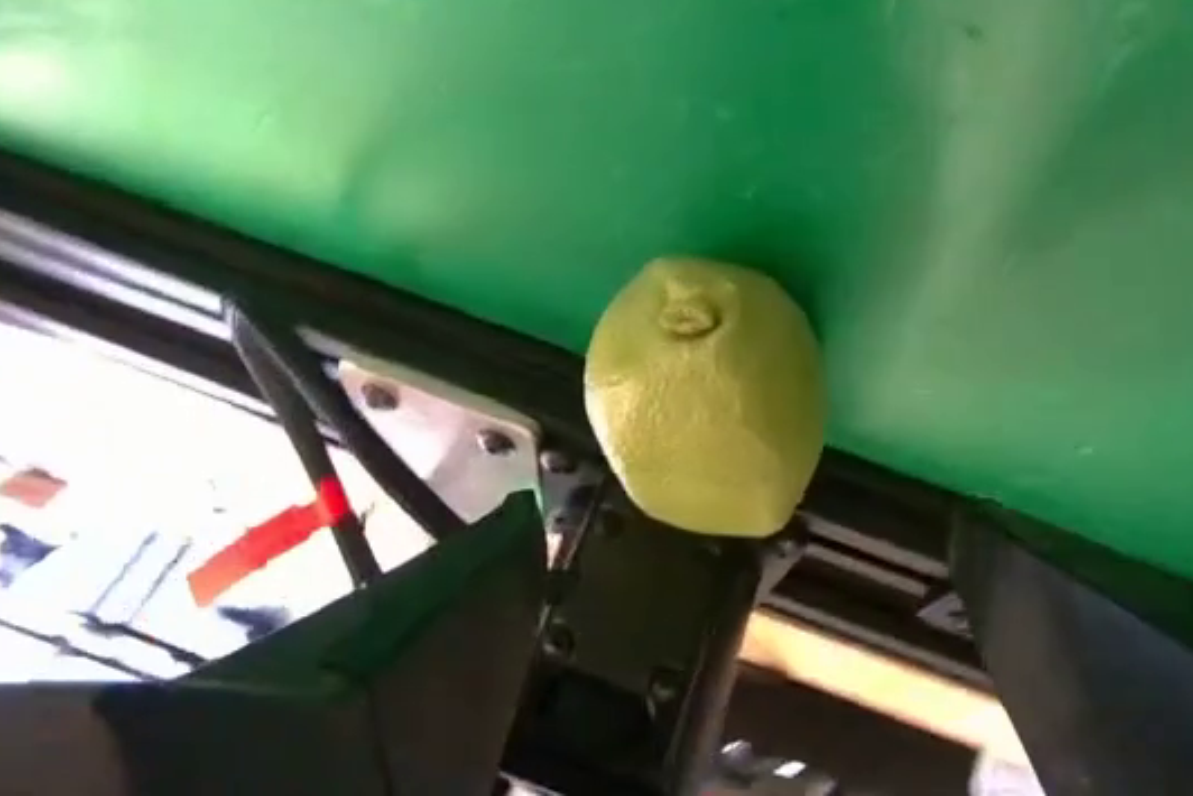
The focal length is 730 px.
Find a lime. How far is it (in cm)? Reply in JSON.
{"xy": [703, 398], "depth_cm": 11.9}
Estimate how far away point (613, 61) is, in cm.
11.4
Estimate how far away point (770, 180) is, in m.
0.12
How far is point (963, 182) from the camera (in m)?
0.11
